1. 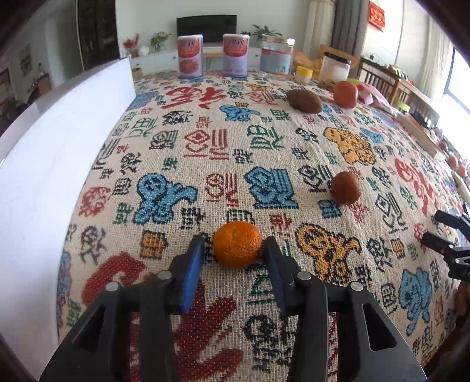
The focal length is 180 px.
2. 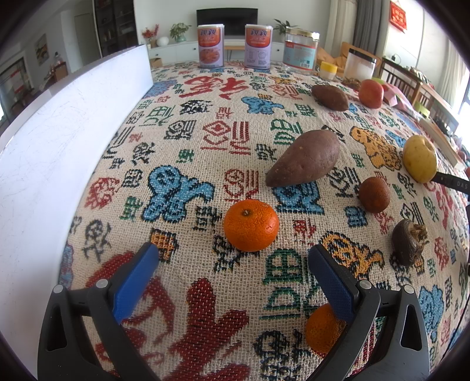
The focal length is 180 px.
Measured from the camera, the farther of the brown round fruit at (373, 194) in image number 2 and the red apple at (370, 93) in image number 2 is the red apple.
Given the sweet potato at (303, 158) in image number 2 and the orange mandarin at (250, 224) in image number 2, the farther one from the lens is the sweet potato.
